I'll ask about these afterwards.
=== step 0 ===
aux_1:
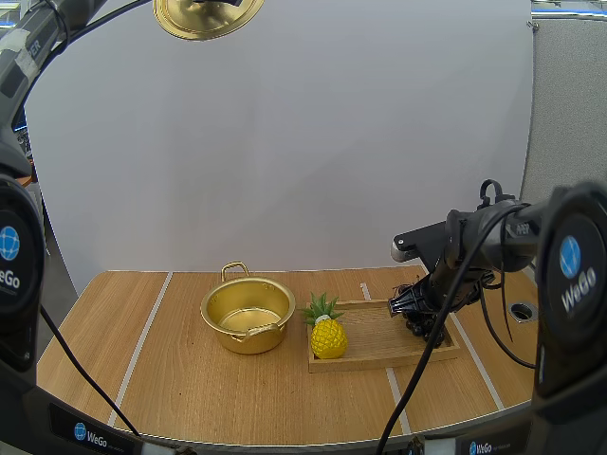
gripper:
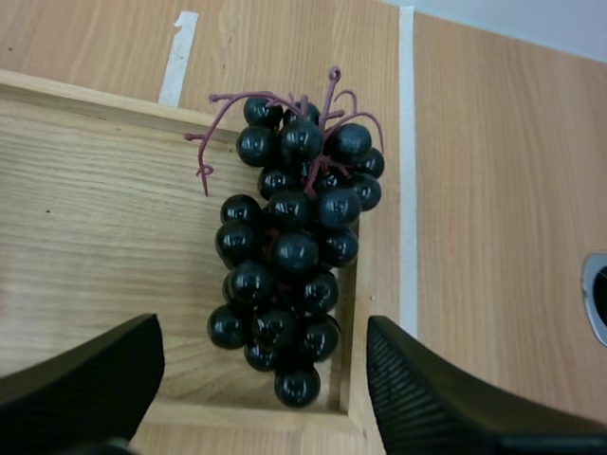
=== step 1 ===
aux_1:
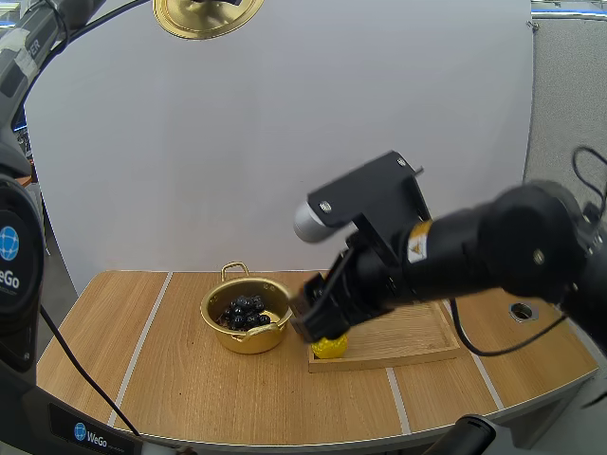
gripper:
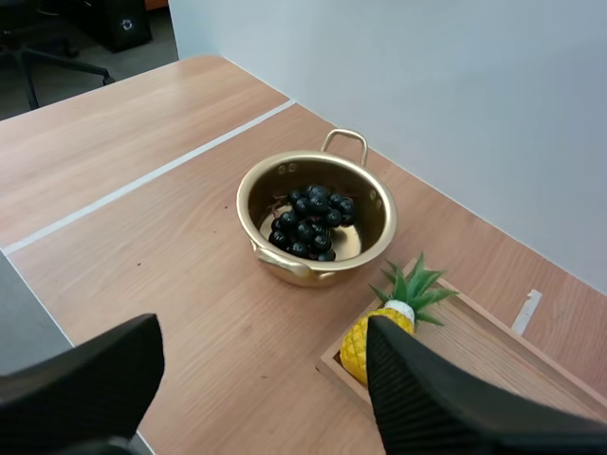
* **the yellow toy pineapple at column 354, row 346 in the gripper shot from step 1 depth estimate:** 30.1 cm
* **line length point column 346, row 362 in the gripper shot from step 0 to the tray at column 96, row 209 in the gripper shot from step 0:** 15.7 cm
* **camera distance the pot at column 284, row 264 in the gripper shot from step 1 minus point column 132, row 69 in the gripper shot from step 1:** -167.3 cm
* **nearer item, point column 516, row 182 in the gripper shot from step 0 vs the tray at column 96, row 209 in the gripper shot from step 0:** the tray at column 96, row 209 in the gripper shot from step 0
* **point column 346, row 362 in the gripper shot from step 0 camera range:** 19.4 cm
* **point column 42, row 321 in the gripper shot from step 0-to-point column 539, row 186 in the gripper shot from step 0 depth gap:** 10.2 cm
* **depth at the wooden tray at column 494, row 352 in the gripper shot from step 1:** 36.5 cm
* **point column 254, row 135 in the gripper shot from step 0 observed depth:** 17.7 cm
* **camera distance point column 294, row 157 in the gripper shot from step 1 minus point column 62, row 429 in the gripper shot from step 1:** 35.2 cm
